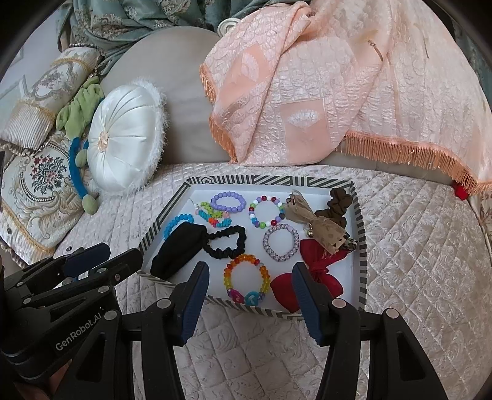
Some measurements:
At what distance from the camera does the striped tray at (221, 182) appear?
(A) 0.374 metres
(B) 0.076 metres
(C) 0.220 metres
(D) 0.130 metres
A
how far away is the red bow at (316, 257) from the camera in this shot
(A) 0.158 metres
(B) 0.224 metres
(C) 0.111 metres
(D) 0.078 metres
B
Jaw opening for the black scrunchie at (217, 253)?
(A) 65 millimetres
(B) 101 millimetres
A
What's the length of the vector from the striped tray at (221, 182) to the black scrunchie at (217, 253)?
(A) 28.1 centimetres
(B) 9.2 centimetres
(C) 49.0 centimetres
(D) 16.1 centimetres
D
